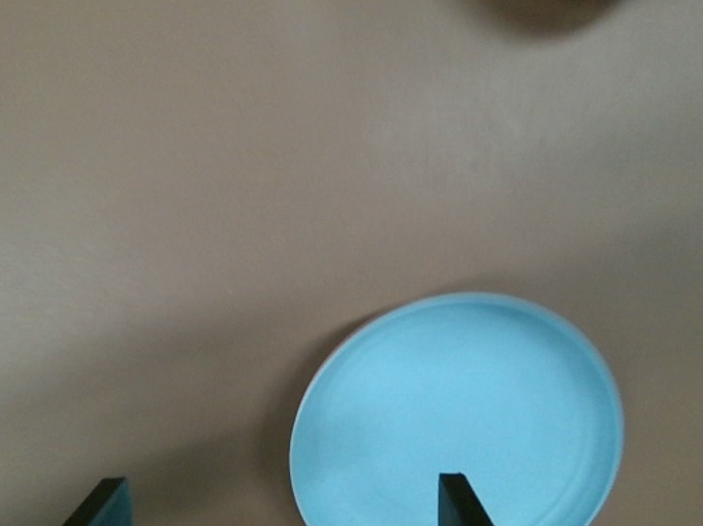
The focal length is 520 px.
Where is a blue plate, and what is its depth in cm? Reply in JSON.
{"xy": [459, 439], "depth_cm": 33.9}
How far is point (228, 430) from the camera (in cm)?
35.4
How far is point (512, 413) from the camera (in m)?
0.34
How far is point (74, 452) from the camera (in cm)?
35.6
